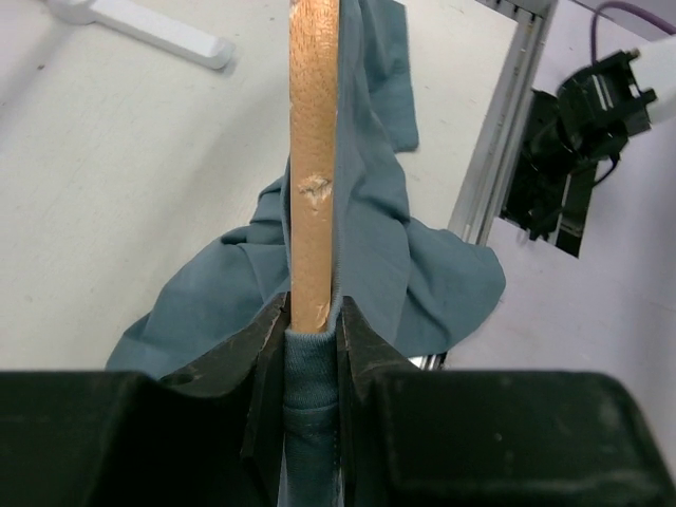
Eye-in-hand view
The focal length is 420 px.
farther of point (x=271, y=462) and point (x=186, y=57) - Point (x=186, y=57).
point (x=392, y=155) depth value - 18.1 in.
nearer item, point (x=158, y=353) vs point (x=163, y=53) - Point (x=158, y=353).
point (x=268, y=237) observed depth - 15.9 in.
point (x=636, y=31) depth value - 24.9 in.
